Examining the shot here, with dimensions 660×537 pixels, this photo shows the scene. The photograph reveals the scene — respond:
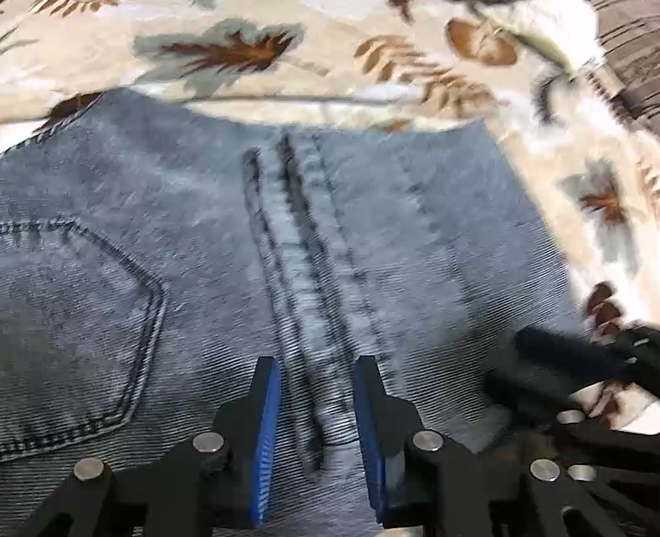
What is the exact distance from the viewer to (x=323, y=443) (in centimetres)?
13.5

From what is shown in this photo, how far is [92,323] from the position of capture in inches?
5.19

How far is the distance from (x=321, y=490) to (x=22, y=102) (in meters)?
0.294

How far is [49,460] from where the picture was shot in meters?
0.100

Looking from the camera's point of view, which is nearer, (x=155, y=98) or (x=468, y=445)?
(x=468, y=445)

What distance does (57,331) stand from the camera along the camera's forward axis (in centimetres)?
12.4

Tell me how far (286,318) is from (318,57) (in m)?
0.241

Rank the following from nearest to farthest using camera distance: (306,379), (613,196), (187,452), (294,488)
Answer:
1. (187,452)
2. (294,488)
3. (306,379)
4. (613,196)

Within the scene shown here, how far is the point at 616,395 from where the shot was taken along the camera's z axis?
0.703 ft

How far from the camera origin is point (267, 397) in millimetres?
94

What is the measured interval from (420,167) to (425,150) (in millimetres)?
17

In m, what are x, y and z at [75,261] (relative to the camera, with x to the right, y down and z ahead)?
(-0.109, -0.003, 0.142)

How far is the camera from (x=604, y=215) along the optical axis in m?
0.294

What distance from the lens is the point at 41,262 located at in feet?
0.440

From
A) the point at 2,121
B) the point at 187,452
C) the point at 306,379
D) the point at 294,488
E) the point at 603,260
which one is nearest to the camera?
the point at 187,452

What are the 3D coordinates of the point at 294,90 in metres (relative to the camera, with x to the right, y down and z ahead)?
(-0.024, -0.125, 0.254)

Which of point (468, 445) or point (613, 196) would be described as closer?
point (468, 445)

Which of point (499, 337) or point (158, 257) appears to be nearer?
point (158, 257)

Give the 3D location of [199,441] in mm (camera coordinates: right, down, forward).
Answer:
(-28, 37, 74)

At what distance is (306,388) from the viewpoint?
0.476ft

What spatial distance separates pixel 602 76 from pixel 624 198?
0.386 meters

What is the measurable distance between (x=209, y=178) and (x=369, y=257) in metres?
0.089

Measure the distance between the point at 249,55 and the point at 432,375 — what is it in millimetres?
266
